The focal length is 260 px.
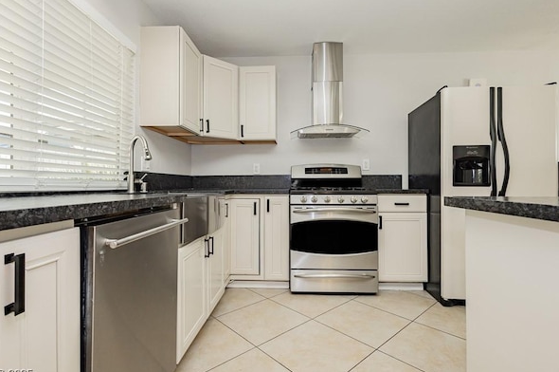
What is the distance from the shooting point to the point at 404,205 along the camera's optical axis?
2358mm

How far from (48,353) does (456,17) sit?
3212 millimetres

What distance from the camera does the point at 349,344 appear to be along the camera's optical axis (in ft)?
5.13

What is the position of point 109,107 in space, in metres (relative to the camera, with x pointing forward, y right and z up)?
(1.73, -1.12, 0.51)

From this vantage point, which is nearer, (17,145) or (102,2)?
(17,145)

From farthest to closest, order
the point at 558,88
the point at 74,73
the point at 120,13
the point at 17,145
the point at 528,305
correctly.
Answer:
the point at 558,88
the point at 120,13
the point at 74,73
the point at 17,145
the point at 528,305

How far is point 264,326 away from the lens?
1774 millimetres

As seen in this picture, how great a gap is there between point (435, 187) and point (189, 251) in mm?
1996

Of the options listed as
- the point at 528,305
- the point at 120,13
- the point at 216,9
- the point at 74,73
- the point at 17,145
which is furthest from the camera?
the point at 216,9

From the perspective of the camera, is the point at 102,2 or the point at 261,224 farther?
the point at 261,224

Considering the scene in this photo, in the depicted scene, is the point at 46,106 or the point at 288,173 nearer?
the point at 46,106

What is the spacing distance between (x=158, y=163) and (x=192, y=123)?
0.46 metres

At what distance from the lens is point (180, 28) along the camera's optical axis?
6.56ft

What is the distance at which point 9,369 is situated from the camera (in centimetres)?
55

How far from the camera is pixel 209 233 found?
5.83 ft

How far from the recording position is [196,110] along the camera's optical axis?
2.31 meters

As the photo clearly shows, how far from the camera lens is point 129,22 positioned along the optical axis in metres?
1.88

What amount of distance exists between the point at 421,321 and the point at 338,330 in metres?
0.62

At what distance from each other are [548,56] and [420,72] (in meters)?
1.33

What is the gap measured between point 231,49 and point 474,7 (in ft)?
7.28

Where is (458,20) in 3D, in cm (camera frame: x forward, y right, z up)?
(227, 157, 145)

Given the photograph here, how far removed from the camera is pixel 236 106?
2.68 m

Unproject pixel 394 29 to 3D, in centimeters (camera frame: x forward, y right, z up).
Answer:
(243, 108, 146)
